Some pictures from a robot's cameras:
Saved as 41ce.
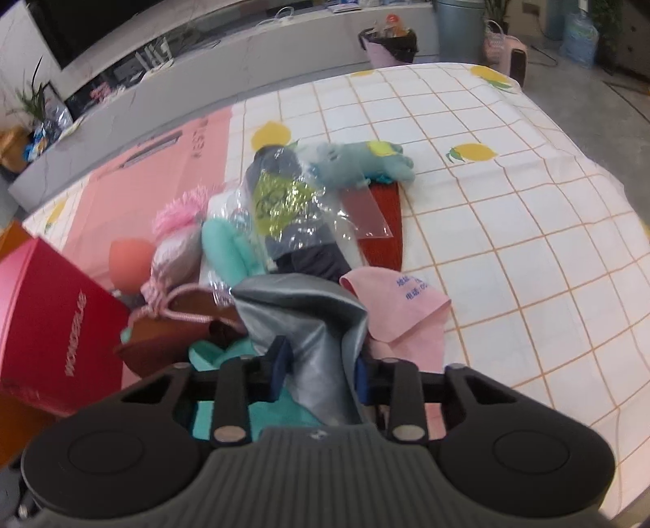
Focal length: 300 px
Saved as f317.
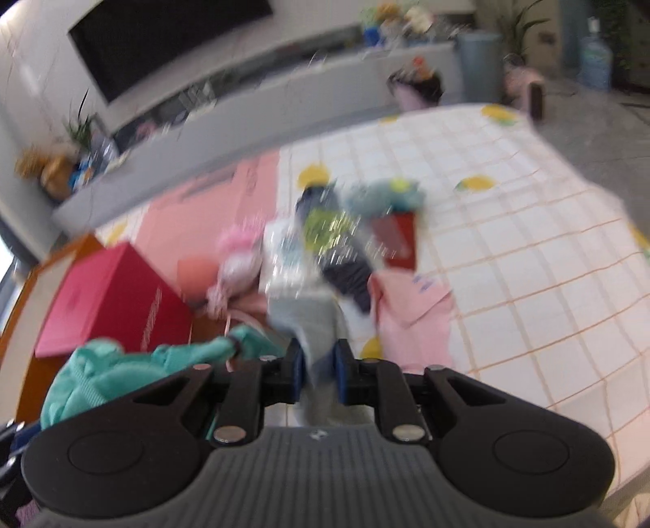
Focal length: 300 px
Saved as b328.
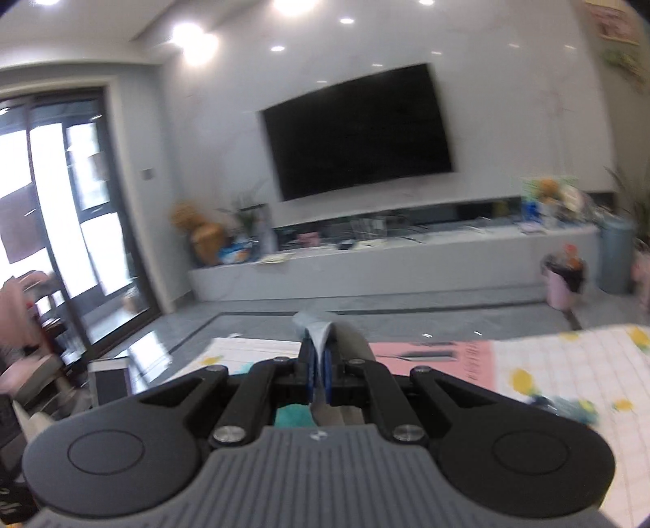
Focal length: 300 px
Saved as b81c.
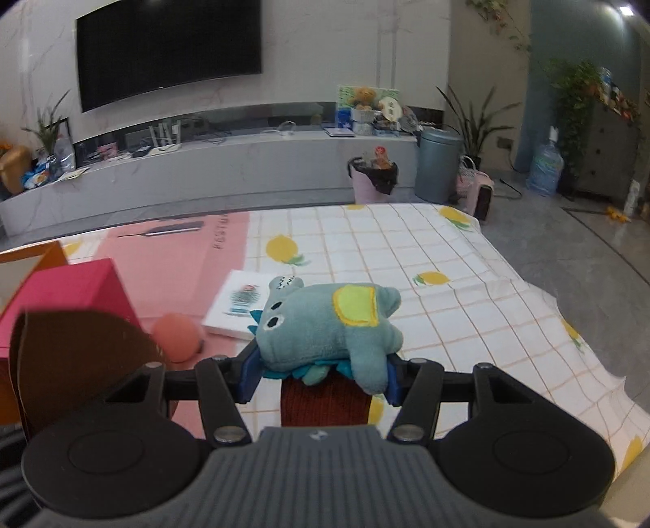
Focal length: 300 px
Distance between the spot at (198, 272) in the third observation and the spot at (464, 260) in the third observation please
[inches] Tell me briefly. Approximately 80 in.
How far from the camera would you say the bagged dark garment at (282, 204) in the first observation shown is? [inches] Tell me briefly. It's roughly 8 in from the lens.
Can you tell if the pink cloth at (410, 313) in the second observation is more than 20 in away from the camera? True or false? False.
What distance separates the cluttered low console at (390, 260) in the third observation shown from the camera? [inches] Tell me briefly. I'd estimate 70 in.
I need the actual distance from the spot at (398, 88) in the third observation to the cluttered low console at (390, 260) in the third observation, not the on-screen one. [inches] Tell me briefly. Looks like 41 in.
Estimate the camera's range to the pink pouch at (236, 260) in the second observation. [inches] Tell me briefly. About 12 in from the camera.
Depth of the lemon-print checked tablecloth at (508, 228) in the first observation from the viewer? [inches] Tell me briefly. The lemon-print checked tablecloth at (508, 228) in the first observation sits about 8 in away.
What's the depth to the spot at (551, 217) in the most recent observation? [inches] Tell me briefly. That's 61 in.
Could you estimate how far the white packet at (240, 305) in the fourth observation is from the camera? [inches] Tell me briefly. Approximately 13 in.
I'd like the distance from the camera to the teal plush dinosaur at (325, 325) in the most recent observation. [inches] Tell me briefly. Maybe 5 in.
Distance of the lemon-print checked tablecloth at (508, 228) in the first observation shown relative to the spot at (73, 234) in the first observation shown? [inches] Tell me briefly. Roughly 21 in.
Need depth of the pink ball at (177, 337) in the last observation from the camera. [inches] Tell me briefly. It's about 10 in away.
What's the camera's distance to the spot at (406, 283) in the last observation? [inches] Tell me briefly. The spot at (406, 283) in the last observation sits about 15 in away.
